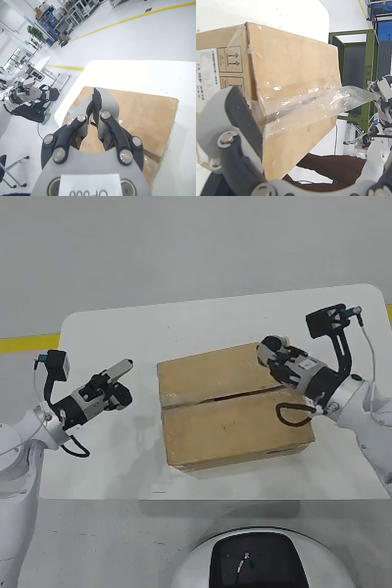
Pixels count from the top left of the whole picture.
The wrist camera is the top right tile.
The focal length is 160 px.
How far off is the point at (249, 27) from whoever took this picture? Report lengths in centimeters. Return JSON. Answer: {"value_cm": 19.4}
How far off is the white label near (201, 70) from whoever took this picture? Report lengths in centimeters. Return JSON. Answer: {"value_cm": 26.5}
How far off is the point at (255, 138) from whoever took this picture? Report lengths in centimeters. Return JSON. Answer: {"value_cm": 10.1}
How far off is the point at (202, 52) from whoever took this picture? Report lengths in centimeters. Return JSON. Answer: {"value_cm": 25.4}
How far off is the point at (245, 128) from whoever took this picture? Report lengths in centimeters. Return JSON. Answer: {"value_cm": 9.6}
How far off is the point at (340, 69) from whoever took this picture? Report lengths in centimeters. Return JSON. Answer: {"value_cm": 145.2}
